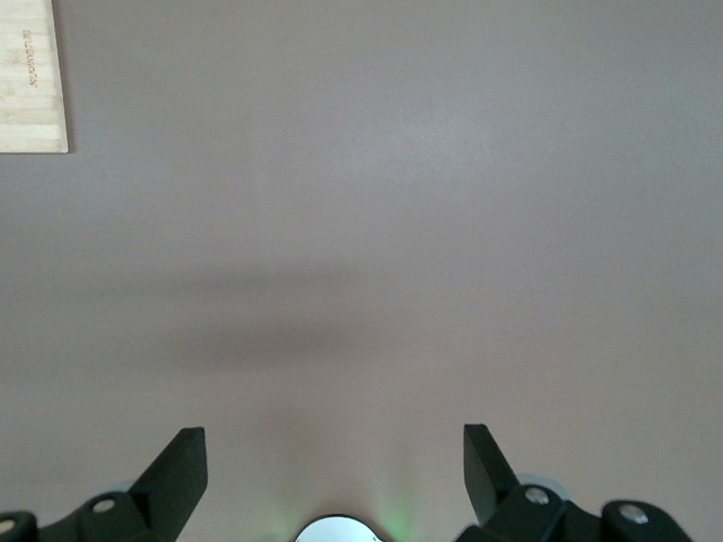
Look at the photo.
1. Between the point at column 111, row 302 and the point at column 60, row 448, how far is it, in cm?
Straight line: 26.5 centimetres.
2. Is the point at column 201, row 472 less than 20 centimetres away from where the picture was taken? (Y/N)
Y
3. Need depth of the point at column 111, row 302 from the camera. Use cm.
It's roughly 65.0 centimetres from the lens.
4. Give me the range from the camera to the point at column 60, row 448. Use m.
Close to 0.693 metres.
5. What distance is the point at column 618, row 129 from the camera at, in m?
I'd say 0.603 metres.
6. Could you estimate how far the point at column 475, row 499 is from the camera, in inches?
5.2 inches or so.
